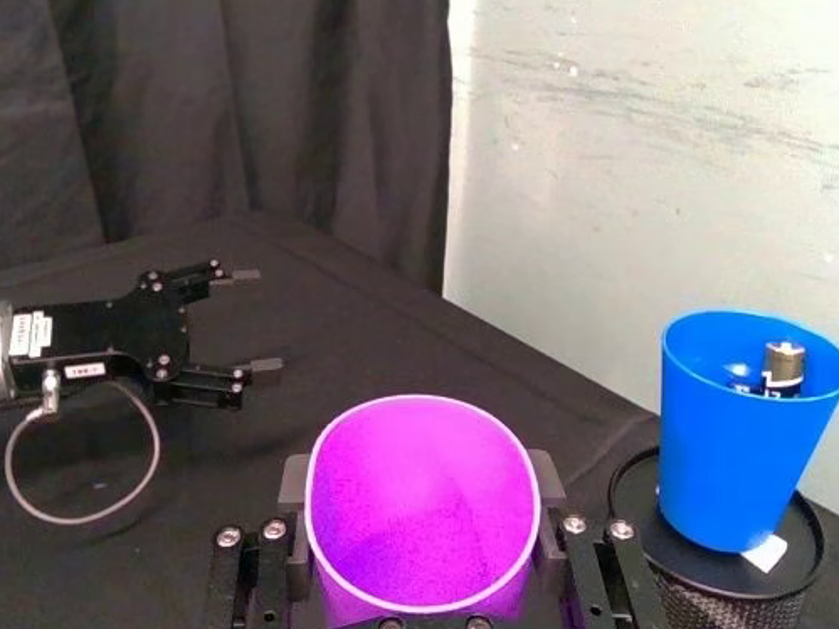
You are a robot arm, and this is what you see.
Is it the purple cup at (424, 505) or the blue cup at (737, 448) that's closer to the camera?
purple cup
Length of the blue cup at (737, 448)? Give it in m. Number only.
0.095
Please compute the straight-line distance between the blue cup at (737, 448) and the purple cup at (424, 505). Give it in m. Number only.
0.133
